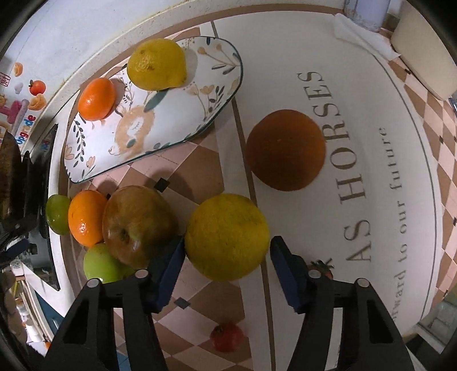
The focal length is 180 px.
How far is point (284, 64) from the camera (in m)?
0.148
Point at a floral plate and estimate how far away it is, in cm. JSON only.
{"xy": [176, 120], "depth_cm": 15.7}
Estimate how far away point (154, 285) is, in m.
0.069
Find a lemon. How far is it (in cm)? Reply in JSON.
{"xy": [157, 63], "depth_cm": 12.1}
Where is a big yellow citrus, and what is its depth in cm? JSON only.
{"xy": [227, 237], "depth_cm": 9.3}
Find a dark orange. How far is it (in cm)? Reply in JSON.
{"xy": [286, 149], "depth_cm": 9.6}
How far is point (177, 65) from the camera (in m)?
0.131
